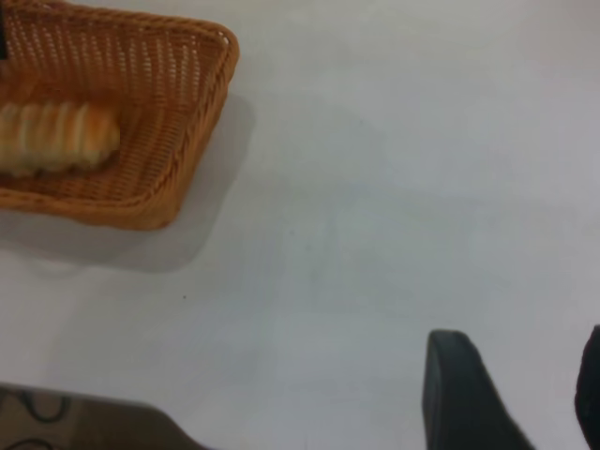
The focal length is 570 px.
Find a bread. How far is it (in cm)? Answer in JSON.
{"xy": [51, 136], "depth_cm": 46.7}
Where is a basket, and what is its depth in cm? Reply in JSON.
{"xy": [170, 66], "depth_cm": 51.6}
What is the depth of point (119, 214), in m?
0.39
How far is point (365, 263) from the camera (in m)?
0.46
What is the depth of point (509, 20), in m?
0.60
